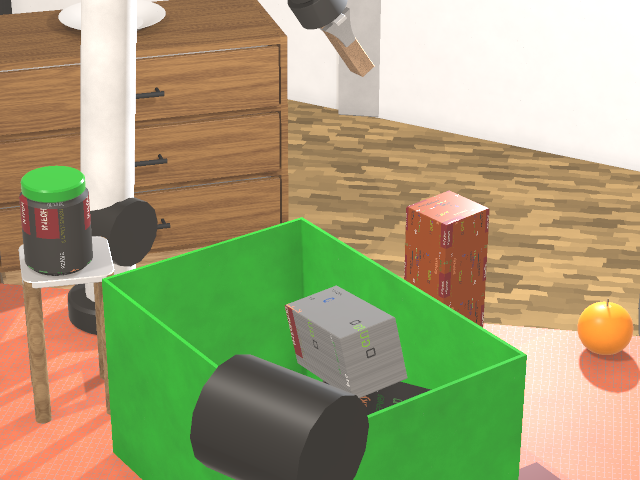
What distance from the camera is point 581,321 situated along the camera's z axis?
1.997 m

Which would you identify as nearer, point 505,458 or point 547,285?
point 505,458

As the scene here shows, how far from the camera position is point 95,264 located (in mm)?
1825

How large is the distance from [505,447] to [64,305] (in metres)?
0.737

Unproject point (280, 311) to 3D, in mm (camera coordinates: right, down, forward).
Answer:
(-46, 83, 1883)

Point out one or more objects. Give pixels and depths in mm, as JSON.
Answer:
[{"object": "box", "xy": [346, 341], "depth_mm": 1564}]

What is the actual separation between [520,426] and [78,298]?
688 millimetres

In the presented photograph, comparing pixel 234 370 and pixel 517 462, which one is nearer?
pixel 234 370

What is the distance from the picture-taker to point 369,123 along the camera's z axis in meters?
5.024

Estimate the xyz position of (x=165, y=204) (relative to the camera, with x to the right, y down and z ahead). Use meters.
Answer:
(-0.334, -0.077, 3.502)

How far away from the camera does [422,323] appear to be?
67.10 inches

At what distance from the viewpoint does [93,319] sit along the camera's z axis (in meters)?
2.038

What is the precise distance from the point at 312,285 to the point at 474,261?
0.709 ft

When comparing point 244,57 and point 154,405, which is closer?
point 154,405

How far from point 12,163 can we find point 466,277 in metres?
1.637

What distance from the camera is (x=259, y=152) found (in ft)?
11.523

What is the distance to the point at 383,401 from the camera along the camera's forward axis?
5.393 feet

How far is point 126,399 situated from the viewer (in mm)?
1748
